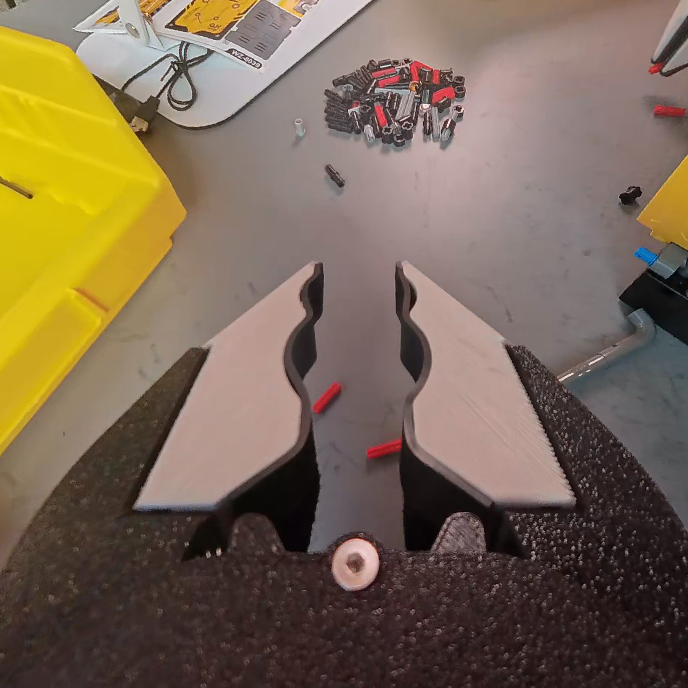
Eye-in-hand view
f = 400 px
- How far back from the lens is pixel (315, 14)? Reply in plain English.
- The depth of pixel (315, 14) is 28.9 centimeters.
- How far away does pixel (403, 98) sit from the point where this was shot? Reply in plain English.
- The distance between the lens and pixel (403, 98) is 24.6 centimeters.
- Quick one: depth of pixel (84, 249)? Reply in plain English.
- Along the camera's viewing axis, pixel (84, 249) is 17.1 centimeters out.
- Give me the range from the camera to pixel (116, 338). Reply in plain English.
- From where the picture was taken, pixel (116, 338) is about 21.4 centimeters away.
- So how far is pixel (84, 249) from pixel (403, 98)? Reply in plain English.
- Measured in 3D, the distance from pixel (84, 249) to pixel (403, 98) is 20.4 centimeters.
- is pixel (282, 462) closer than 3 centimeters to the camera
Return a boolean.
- false
